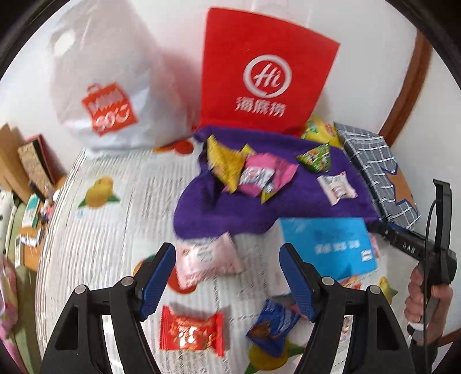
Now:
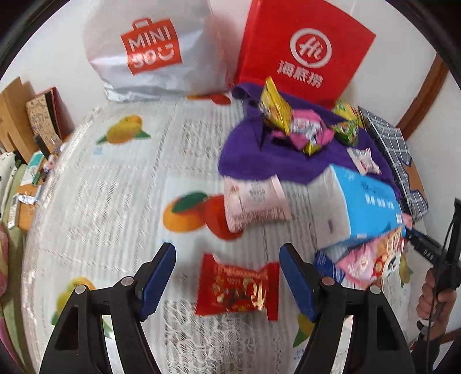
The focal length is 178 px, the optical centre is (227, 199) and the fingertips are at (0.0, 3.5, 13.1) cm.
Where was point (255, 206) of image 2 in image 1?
[204, 266]
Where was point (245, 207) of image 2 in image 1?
[194, 268]
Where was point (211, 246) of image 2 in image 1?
[170, 299]
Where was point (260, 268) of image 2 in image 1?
[207, 318]
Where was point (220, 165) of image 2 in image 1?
[174, 228]
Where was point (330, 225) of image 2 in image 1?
[277, 277]
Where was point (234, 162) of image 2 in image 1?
[186, 225]
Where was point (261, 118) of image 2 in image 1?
[210, 175]
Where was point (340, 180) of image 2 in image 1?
[286, 235]
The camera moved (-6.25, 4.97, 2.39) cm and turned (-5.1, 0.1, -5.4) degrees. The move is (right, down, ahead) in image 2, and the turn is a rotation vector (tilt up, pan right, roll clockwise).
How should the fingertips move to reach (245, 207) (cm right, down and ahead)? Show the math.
Same point in image 1: (194, 268)
Lens distortion: small
Corrected for the turn = (194, 268) rotated by (5.1, -0.1, 5.4) degrees = (189, 247)
Shift in x = 189 - 245 = -56 px
Pixels from centre = 189 - 227 = -38 px
Depth = (focal length × move right - pixels from centre × move ahead) / shift = (178 × (-6.25) - (-38) × 2.39) / (-56) = (-1112.5 - (-90.82)) / (-56) = -1021.68 / (-56) = 18.2 cm
Right of the camera = (x - centre x) × depth / focal length = (245 - 227) × 18.2 / 178 = 1.8 cm
Down from the camera = (y - centre y) × depth / focal length = (207 - 199) × 18.2 / 178 = 0.8 cm
Offset = (right, down, depth) - fingertips = (1.8, 0.8, 18.2) - (0.0, 3.5, 13.1) = (1.8, -2.7, 5.1) cm
Would the fingertips close on that exact spot? no
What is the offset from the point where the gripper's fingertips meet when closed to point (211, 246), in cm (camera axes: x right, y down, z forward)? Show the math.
Same point in image 1: (170, 299)
Lens distortion: too large to triangulate
Depth by eye ≈ 16.3 cm
Right of the camera ≈ -1.5 cm
Down from the camera ≈ 4.5 cm
Offset = (right, down, depth) - fingertips = (-1.5, 4.5, 16.3) - (0.0, 3.5, 13.1) = (-1.5, 1.0, 3.2) cm
Would the fingertips close on that exact spot? no
